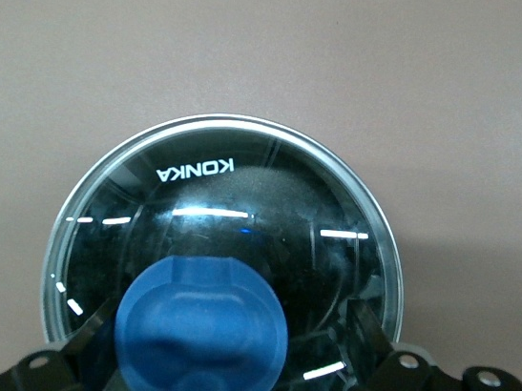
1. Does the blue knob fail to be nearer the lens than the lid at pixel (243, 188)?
No
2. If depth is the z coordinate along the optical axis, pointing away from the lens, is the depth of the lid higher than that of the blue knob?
Yes
